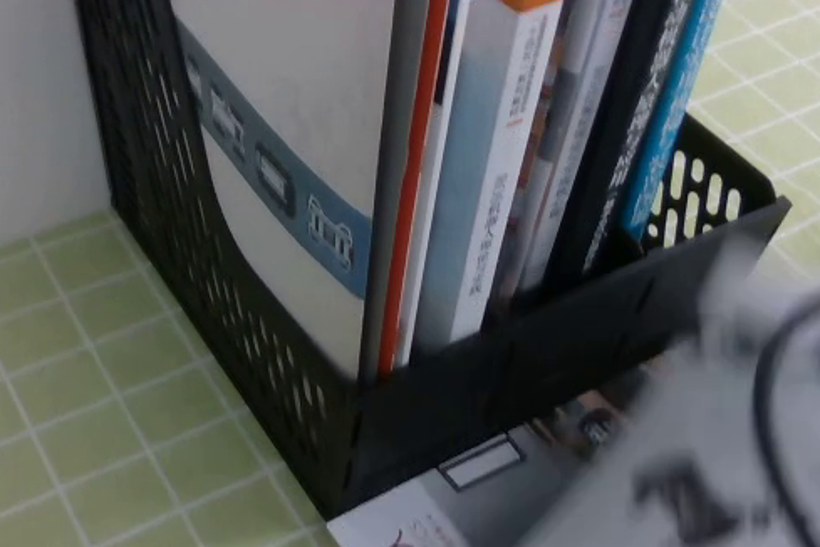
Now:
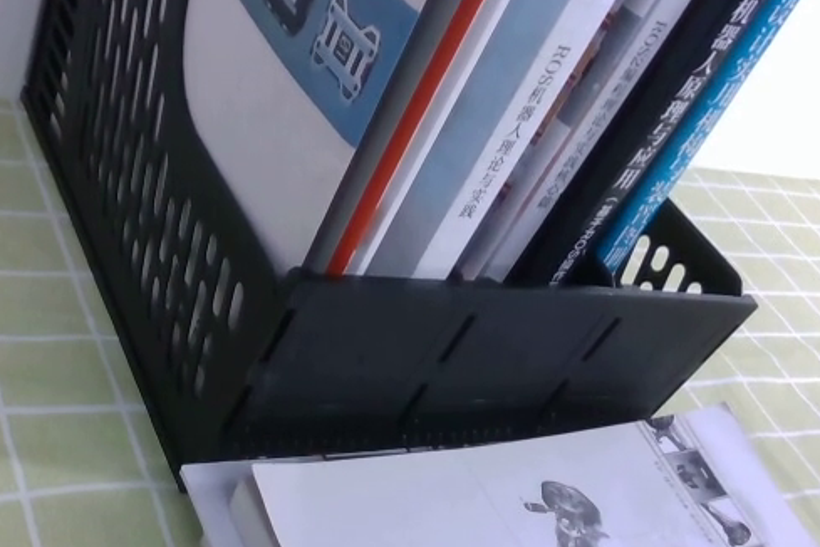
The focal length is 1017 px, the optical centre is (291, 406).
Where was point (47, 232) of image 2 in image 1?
[169, 329]
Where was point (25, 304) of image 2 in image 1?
[172, 405]
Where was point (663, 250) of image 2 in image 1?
[698, 163]
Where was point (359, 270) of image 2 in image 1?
[403, 361]
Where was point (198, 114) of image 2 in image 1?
[247, 252]
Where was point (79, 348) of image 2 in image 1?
[221, 428]
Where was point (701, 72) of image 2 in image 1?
[647, 89]
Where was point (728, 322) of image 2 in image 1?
[765, 227]
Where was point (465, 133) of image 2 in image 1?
[448, 244]
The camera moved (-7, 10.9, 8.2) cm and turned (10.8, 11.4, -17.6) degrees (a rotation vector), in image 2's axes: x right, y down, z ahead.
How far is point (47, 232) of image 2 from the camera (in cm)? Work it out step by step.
Same point in image 1: (169, 329)
Lens distortion: small
Corrected for the turn = (169, 329) rotated by (-10.8, -11.4, 17.6) degrees = (-41, 453)
Disparity in y = 453 - 232 = 221 px
Pixels from centre = 453 - 406 = 47 px
Depth = (focal length * move down - pixels from centre * move ahead) / disparity = (1017 * 10.9 - 47 * 8.2) / 221 = (11085.3 - 385.4) / 221 = 10699.9 / 221 = 48.4 cm
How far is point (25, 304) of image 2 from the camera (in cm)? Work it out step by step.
Same point in image 1: (172, 405)
Lens distortion: small
Corrected for the turn = (172, 405) rotated by (-10.8, -11.4, 17.6) degrees = (-66, 530)
Disparity in y = 530 - 304 = 226 px
Pixels from centre = 530 - 406 = 124 px
Depth = (focal length * move down - pixels from centre * move ahead) / disparity = (1017 * 10.9 - 124 * 8.2) / 226 = (11085.3 - 1016.8) / 226 = 10068.5 / 226 = 44.6 cm
